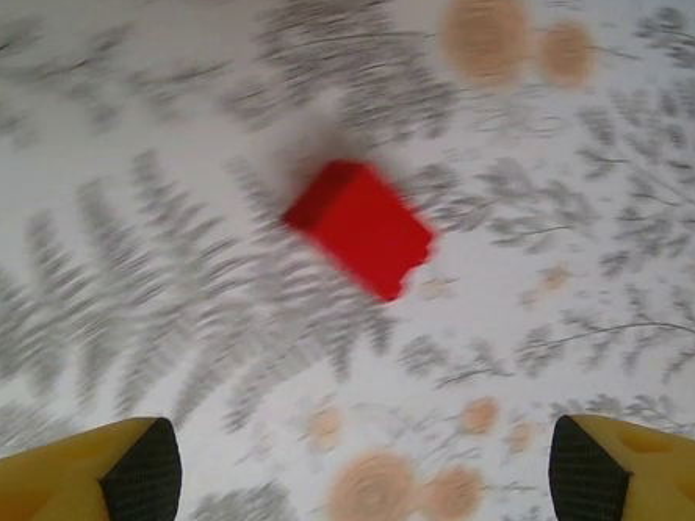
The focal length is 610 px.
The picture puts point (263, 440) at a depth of 23.5 cm.
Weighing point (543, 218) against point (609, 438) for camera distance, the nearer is point (609, 438).
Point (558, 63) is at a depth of 25.3 cm.
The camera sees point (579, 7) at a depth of 25.3 cm.
